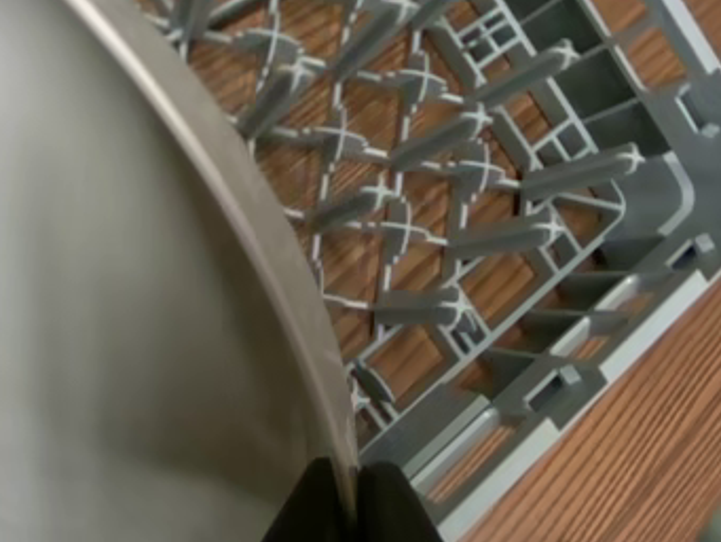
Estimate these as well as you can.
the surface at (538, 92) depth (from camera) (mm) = 376
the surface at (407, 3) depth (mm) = 274
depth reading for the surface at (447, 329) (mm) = 343
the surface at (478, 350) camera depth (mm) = 349
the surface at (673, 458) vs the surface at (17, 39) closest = surface at (17, 39)
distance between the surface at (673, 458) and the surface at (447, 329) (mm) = 178
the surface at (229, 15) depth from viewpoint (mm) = 320
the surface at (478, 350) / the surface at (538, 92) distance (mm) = 146
